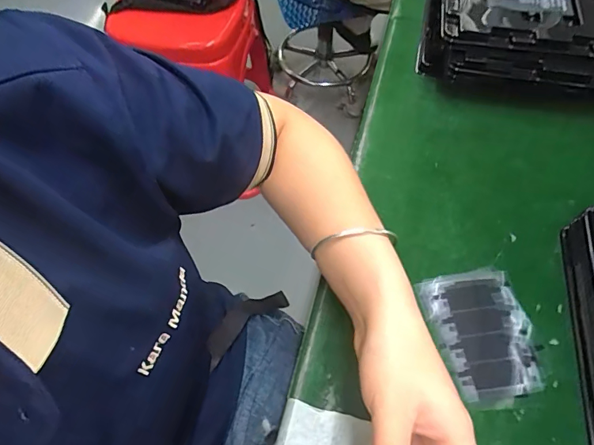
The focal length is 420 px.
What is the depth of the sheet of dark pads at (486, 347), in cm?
34.0
